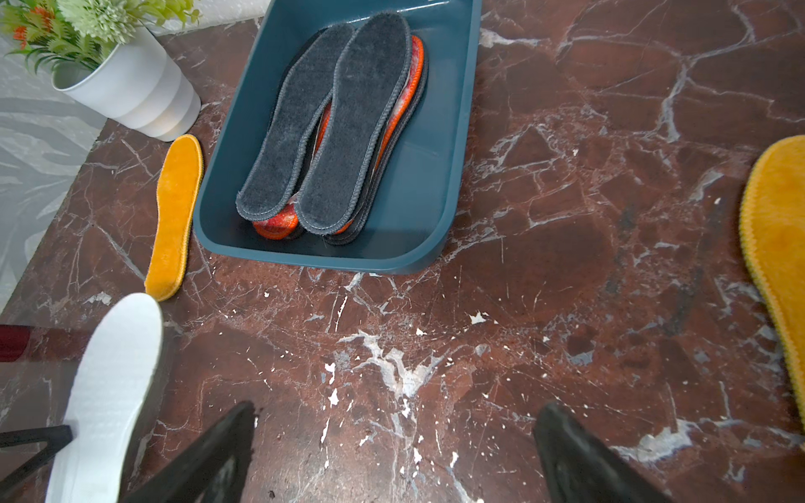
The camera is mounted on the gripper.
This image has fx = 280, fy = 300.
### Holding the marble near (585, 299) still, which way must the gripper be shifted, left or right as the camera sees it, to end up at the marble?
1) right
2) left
1

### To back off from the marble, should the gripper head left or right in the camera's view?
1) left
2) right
1

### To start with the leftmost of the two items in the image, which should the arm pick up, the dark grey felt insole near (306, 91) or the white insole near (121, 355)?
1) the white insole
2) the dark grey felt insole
1

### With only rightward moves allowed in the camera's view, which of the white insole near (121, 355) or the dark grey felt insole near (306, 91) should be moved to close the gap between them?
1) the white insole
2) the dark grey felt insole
1

